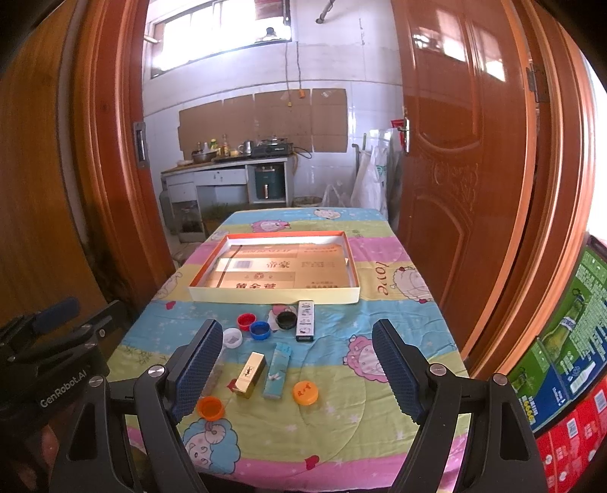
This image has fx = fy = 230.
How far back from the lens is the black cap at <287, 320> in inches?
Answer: 13.5 in
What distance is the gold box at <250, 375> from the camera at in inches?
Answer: 9.9 in
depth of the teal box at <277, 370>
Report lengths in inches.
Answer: 10.4 in
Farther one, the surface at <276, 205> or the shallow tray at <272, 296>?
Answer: the surface at <276, 205>
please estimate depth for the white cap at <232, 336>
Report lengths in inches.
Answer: 12.7 in
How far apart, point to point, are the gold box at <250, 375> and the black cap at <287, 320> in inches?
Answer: 4.4 in
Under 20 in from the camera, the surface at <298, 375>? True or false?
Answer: true
